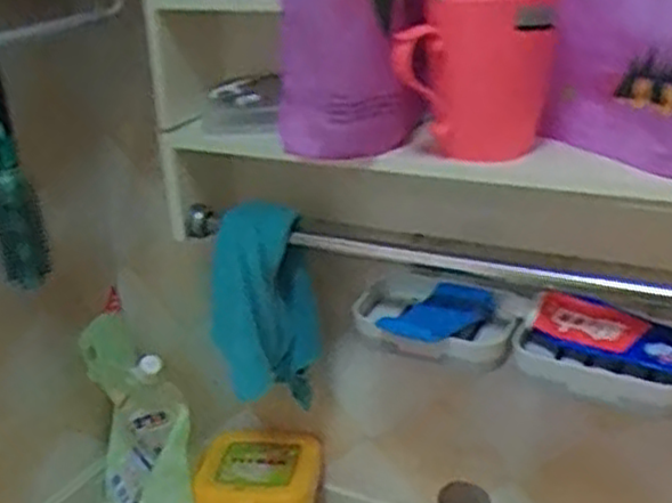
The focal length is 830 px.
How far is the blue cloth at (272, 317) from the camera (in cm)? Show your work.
Opposite edges: (256, 201), (256, 400)
Physical span ≈ 17.7 cm
Apparent span = 400 - 201 = 199 px
Depth = focal length × physical span / apparent span = 830 × 17.7 / 199 = 73.8 cm
